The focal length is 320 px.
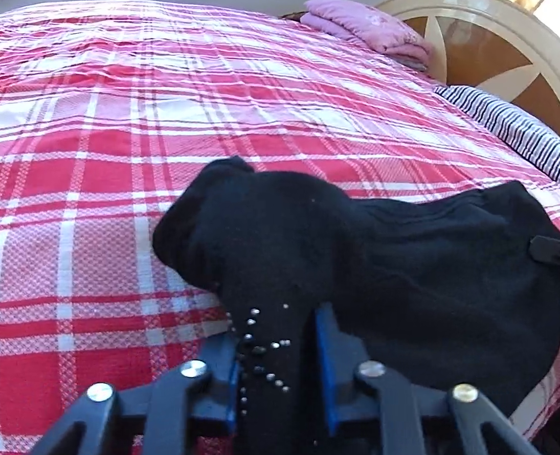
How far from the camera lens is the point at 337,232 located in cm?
12.9

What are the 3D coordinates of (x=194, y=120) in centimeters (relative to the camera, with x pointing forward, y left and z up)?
(25.1, 7.4, 9.2)

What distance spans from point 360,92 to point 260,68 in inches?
7.00

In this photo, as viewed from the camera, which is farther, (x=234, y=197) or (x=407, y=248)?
(x=407, y=248)

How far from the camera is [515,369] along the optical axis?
12.5 cm

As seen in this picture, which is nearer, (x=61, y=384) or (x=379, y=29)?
(x=61, y=384)

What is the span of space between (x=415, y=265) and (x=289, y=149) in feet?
0.488

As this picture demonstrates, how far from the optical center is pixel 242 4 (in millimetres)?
1791

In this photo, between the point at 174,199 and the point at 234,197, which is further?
the point at 174,199

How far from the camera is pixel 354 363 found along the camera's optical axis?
0.080 metres

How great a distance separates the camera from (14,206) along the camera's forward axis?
128 millimetres

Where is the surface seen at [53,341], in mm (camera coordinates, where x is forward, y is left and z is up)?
(95, 91, -45)

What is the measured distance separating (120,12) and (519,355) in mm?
999

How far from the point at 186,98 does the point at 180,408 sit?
28.5cm

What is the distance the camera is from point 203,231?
0.118 metres

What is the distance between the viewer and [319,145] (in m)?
0.278

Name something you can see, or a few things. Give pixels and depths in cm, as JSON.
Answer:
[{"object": "black knit pants", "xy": [420, 259], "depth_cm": 15.4}, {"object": "red-and-white plaid bed", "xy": [86, 136], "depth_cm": 19.1}]

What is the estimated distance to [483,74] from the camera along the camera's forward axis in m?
1.006
